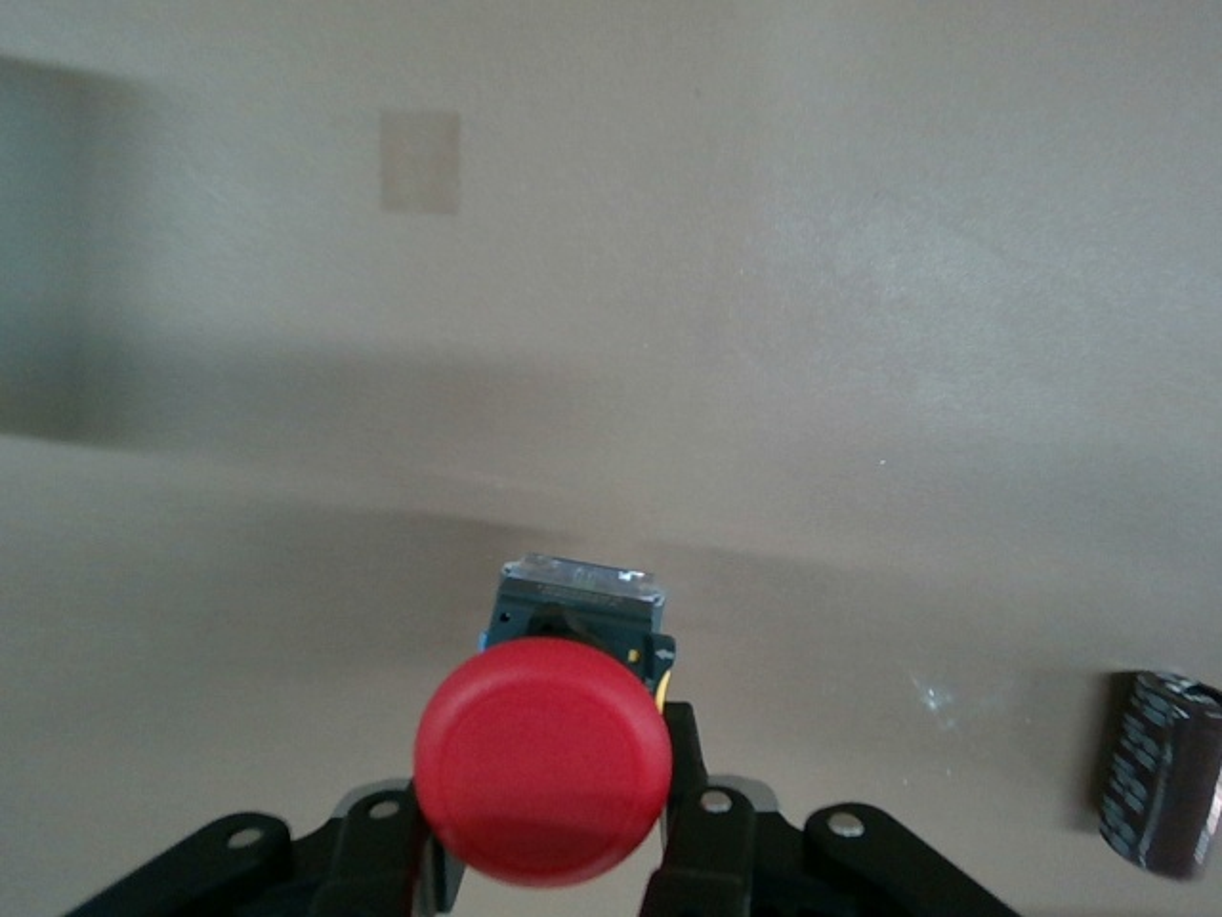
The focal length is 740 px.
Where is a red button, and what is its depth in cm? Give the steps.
Position in the image: (541, 740)
Edges: (415, 762), (671, 762)
Size in the image = 671 − 415 = 256 px
Actual size ≈ 3.9 cm
Distance from the camera = focal length × actual size / size in the image = 740 × 3.9 / 256 = 11.3 cm
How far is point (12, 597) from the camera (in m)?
0.238
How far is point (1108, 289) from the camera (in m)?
0.234
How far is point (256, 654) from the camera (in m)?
0.245
